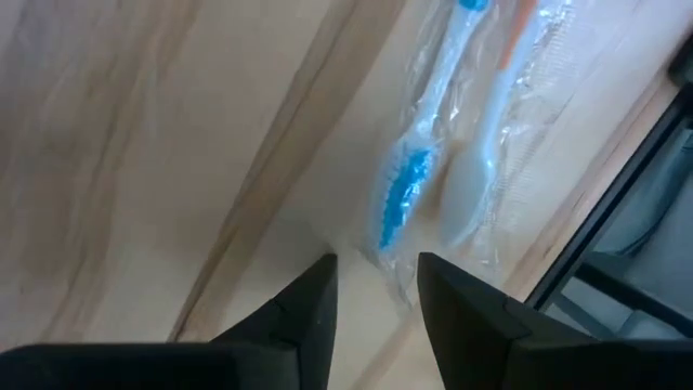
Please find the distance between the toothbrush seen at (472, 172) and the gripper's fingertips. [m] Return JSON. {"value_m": 0.040}
